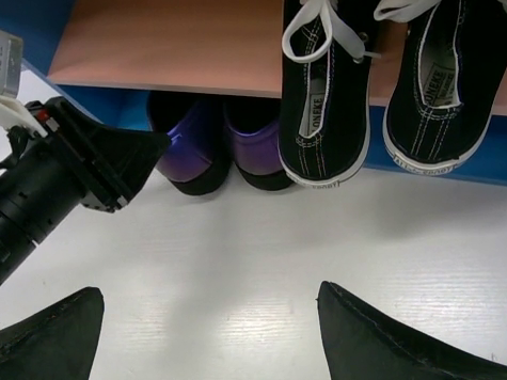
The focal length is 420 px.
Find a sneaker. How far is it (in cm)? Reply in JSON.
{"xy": [330, 26], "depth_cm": 25.3}
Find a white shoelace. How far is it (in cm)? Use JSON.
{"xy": [403, 4], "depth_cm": 23.9}
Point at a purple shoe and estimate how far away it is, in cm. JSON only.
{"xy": [196, 161], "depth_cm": 44.5}
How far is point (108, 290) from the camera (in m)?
0.527
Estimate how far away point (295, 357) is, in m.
0.431
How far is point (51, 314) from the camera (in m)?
0.111
